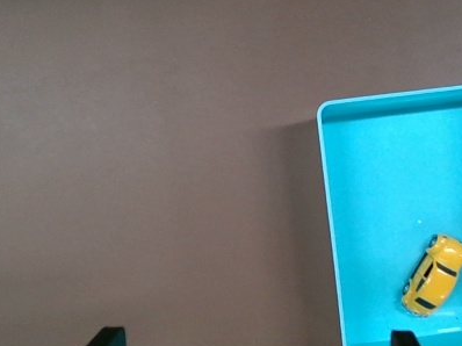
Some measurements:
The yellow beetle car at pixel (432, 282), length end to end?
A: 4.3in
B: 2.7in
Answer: A
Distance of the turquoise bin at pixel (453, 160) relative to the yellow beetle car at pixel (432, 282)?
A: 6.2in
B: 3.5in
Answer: A
